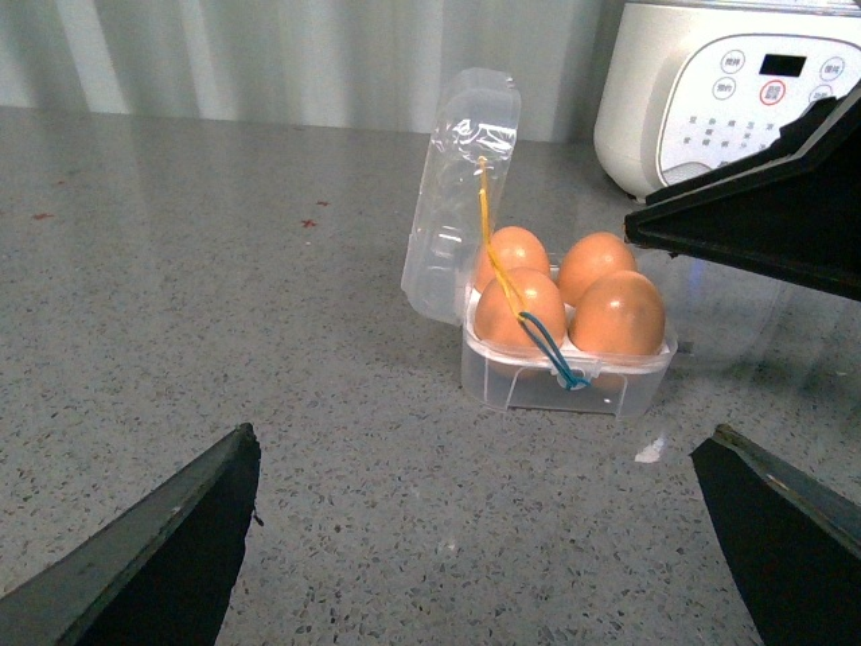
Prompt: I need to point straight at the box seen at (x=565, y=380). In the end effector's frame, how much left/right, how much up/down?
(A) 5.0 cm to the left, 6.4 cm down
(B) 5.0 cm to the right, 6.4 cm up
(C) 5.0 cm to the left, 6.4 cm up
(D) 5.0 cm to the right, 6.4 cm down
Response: (D)

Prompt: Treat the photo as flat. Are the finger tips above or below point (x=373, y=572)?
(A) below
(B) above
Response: (B)

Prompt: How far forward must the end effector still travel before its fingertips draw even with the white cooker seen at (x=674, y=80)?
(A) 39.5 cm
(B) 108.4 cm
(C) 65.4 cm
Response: (A)

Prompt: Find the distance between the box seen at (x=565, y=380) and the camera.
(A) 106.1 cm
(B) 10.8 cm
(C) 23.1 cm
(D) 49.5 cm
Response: (C)

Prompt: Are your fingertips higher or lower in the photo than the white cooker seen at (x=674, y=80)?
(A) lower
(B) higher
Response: (A)

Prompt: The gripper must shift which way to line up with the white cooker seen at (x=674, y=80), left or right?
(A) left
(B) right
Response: (B)

